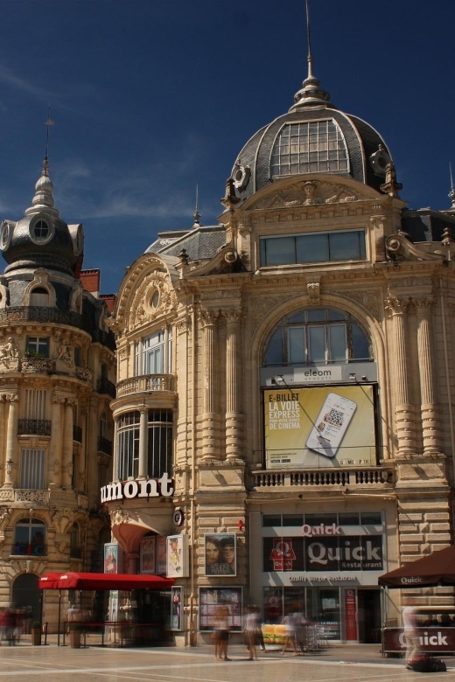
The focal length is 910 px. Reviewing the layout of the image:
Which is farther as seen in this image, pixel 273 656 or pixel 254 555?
pixel 254 555

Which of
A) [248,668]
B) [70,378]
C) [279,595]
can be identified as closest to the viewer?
[248,668]

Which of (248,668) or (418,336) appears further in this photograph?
(418,336)

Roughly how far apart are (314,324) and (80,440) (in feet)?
68.2

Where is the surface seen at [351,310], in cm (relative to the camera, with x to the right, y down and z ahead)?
(514, -125, 3791)

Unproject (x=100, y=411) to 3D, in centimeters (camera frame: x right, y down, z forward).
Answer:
(-779, 431, 5588)

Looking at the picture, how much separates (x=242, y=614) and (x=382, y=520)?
253 inches

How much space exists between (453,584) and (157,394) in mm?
16437

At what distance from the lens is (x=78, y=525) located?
171ft

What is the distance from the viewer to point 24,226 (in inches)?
2221

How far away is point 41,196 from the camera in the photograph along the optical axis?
59.8m

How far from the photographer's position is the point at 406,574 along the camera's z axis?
27250 millimetres

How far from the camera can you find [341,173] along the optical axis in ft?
134

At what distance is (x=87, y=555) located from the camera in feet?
172

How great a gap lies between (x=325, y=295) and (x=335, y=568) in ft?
36.4

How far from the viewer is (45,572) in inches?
1934

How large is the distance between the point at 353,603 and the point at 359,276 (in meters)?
13.1

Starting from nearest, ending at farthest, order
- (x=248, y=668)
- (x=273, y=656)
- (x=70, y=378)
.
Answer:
(x=248, y=668) < (x=273, y=656) < (x=70, y=378)

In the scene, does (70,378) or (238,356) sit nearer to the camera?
(238,356)

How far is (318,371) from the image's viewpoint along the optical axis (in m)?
37.3

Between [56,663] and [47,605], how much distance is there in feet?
79.1

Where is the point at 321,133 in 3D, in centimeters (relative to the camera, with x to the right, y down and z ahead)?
(431, -952, 4184)

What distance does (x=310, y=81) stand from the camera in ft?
152
